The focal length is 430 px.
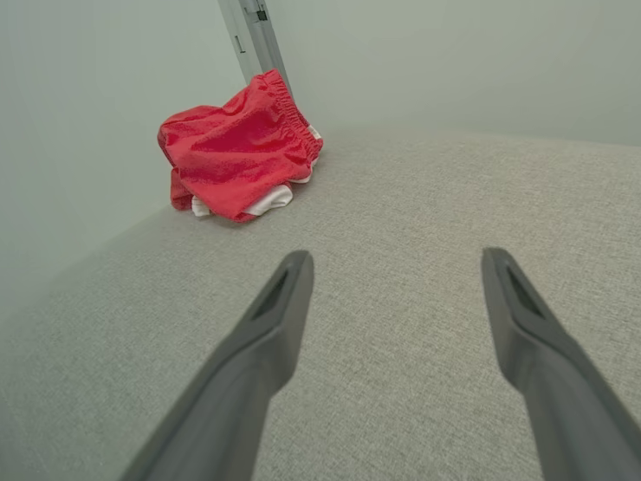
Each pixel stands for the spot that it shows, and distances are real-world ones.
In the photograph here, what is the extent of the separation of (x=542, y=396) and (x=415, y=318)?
18.6cm

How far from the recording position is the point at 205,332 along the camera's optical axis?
31.2cm

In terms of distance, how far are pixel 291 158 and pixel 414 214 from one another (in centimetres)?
15.4

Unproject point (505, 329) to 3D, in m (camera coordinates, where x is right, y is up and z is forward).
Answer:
(0.037, -0.018, 0.082)

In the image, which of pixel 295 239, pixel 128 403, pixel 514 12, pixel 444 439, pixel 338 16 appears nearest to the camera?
pixel 444 439

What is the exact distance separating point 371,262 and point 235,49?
78.2cm

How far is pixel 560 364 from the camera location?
0.070 m

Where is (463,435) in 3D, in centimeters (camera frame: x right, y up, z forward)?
(6.6, -9.0, 19.2)

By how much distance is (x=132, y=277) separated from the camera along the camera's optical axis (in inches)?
15.96

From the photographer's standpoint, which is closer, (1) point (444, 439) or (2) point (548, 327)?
(2) point (548, 327)

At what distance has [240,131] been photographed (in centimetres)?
43.2

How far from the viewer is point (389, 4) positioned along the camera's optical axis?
76.4cm

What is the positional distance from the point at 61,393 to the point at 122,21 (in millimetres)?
672

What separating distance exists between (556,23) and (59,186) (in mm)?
830

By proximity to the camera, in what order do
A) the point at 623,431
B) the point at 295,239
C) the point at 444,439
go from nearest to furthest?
1. the point at 623,431
2. the point at 444,439
3. the point at 295,239

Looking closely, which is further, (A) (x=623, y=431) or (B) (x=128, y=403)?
(B) (x=128, y=403)

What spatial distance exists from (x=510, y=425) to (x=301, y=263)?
0.481ft

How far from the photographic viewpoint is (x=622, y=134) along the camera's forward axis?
1.962 ft

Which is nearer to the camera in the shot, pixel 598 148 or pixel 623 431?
pixel 623 431

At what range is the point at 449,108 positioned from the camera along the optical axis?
0.793 m

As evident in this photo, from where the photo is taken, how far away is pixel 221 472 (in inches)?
2.50

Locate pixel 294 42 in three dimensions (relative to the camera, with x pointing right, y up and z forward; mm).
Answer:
(-59, 453, 983)

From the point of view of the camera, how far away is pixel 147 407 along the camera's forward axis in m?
0.280
